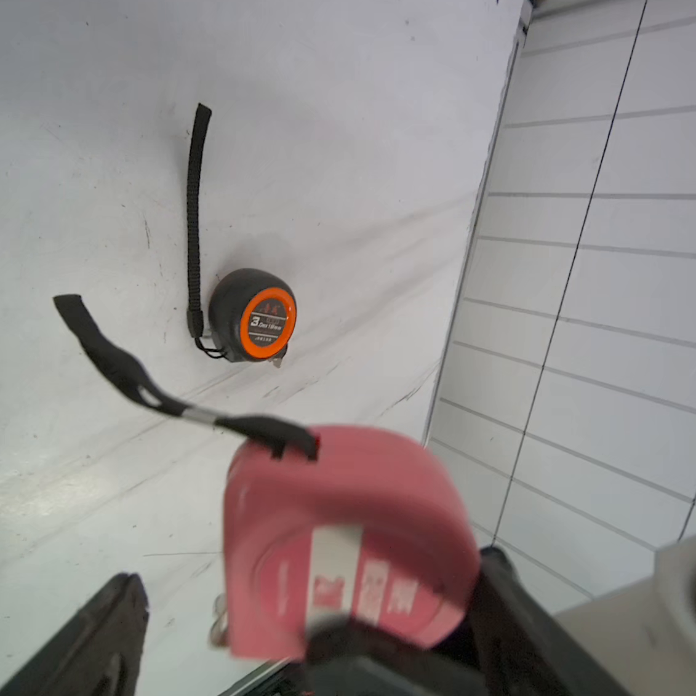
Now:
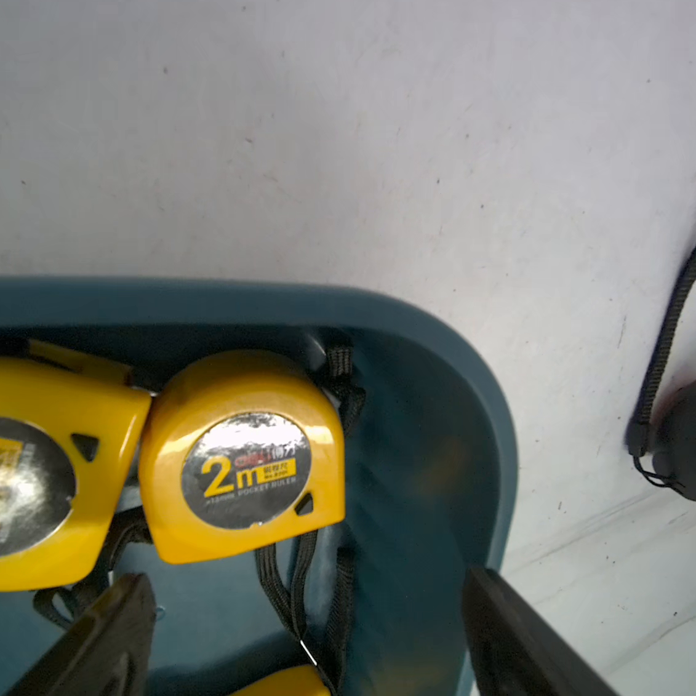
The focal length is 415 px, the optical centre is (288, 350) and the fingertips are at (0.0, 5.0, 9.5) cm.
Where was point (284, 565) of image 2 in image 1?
out of view
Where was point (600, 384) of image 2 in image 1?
[142, 279]
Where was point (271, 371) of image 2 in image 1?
out of view
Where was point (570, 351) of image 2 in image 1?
[93, 248]
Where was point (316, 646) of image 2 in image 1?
out of view
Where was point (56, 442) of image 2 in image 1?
out of view
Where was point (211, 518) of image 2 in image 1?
out of view
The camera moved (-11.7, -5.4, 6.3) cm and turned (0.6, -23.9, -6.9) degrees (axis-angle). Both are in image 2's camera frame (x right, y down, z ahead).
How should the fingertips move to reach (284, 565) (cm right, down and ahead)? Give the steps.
Same point in image 1: out of view, so can't triangulate
Estimated depth ~ 16.1 cm
Right of the camera ~ -0.2 cm
Down from the camera ~ 7.8 cm
Offset = (right, down, depth) - fingertips = (-0.2, 7.8, 16.1) - (0.0, 5.0, 9.5) = (-0.2, 2.8, 6.6) cm
Between the fingers? no
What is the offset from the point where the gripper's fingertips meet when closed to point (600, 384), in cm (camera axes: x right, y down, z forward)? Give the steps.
Same point in image 1: (142, 279)
Lens distortion: small
With the camera's turn undone = (142, 279) rotated by (-0.6, 23.9, 6.9) degrees = (329, 281)
Disparity in x = 329 - 600 = -271 px
Pixels from centre = 329 - 288 = 41 px
Depth = (focal length * move right - pixels from centre * move ahead) / disparity = (415 * (-11.7) - 41 * 6.3) / (-271) = (-4855.5 - 258.3) / (-271) = -5113.8 / (-271) = 18.9 cm
Right of the camera = (x - centre x) * depth / focal length = (600 - 288) * 18.9 / 415 = 14.2 cm
Down from the camera = (y - centre y) * depth / focal length = (384 - 350) * 18.9 / 415 = 1.5 cm
Offset = (right, down, depth) - fingertips = (14.2, 1.5, 18.9) - (0.0, 5.0, 9.5) = (14.2, -3.5, 9.4) cm
Between the fingers? no
